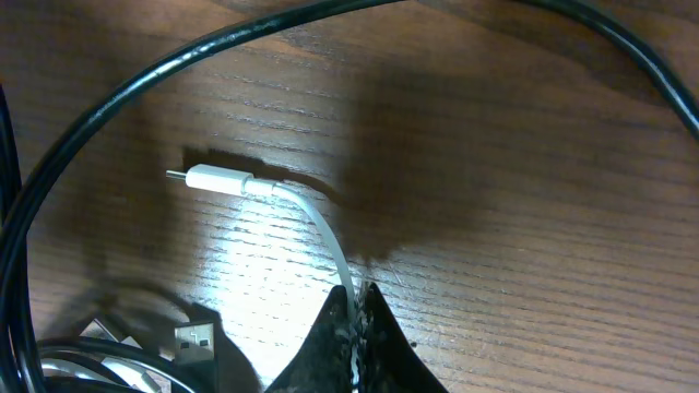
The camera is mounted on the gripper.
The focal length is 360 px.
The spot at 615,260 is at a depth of 10.4 centimetres.
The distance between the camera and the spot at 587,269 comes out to 10.5 centimetres.
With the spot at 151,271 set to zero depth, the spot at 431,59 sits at -2.2 centimetres.
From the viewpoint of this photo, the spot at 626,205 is 10.0 centimetres away.
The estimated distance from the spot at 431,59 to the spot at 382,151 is 2.8 centimetres.
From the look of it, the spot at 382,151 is 10.3 centimetres from the camera.
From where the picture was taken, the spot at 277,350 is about 12.1 centimetres away.
